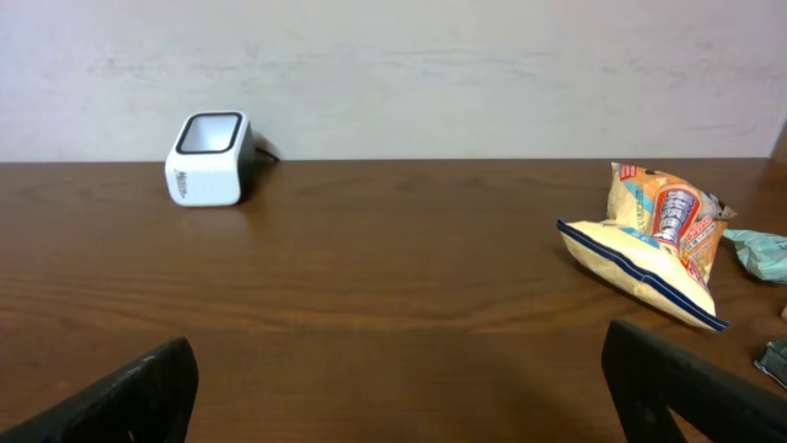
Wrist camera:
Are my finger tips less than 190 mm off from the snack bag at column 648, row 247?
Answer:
No
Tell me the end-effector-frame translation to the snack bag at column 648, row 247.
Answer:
Right by 210 mm, down by 84 mm and forward by 215 mm
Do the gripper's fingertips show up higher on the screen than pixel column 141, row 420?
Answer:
Yes
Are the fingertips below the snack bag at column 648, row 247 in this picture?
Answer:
Yes
